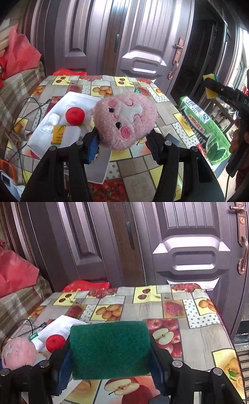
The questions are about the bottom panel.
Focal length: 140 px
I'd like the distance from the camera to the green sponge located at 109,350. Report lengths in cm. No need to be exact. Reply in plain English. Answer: The z-distance from the camera to the green sponge located at 109,350 is 10 centimeters.
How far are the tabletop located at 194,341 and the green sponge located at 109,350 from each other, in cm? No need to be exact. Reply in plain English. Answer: Taking depth into account, the tabletop located at 194,341 and the green sponge located at 109,350 are 37 centimeters apart.
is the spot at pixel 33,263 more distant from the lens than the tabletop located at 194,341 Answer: Yes.
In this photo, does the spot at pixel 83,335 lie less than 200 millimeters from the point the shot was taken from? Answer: Yes.
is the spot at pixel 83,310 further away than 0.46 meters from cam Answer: Yes.
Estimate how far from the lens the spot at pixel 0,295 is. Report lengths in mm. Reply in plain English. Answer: Along the camera's viewing axis, the spot at pixel 0,295 is 600 millimeters out.
